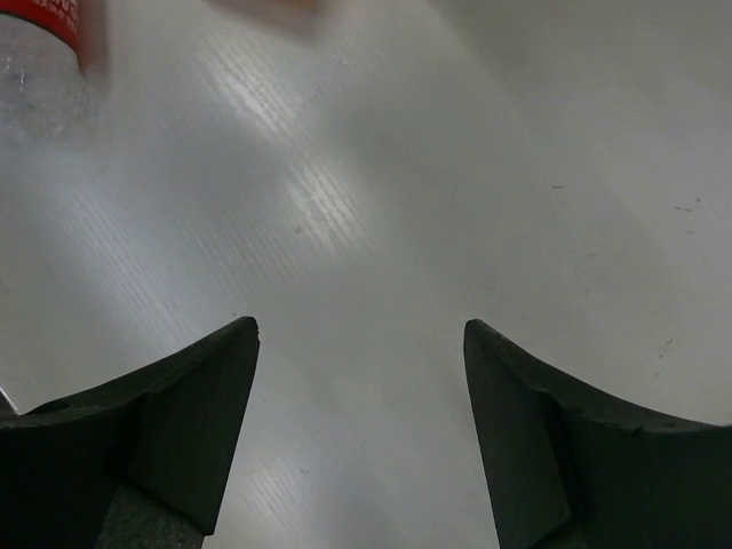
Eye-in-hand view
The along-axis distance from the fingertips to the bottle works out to 17.0 centimetres.
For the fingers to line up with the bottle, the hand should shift 19.2 centimetres to the left.
